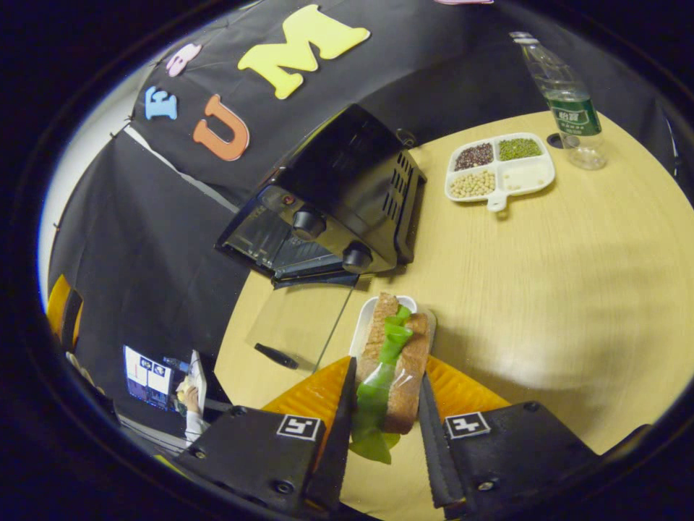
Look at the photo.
From the look of it, the sandwich at pixel (387, 369) is 4.3 in from the camera.
From the look of it, the pale wooden counter at pixel (561, 289) is 5.0 in from the camera.
From the look of it, point (539, 344) is 4.8 in from the camera.
From the look of it, the electric oven at pixel (337, 210) is 8.5 in from the camera.
